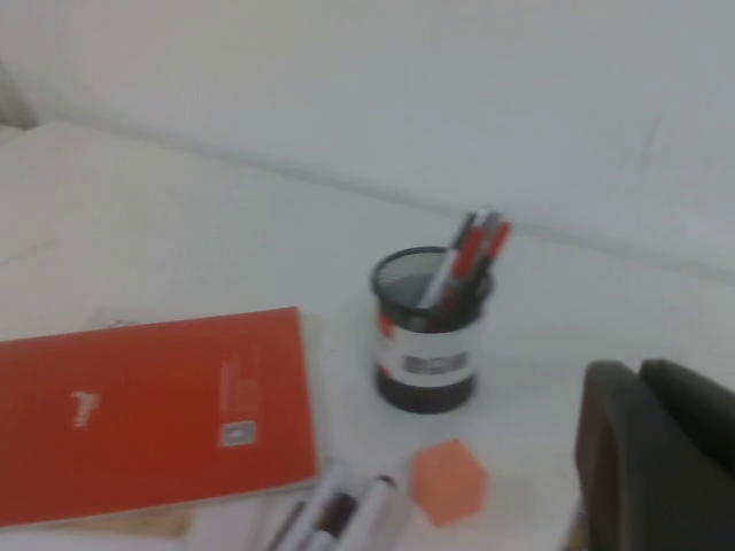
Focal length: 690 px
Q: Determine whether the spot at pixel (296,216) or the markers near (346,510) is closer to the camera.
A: the markers near (346,510)
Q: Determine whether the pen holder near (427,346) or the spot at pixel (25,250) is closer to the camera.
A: the pen holder near (427,346)
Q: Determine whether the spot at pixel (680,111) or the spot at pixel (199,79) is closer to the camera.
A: the spot at pixel (680,111)
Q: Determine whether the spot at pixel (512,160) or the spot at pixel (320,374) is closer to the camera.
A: the spot at pixel (320,374)
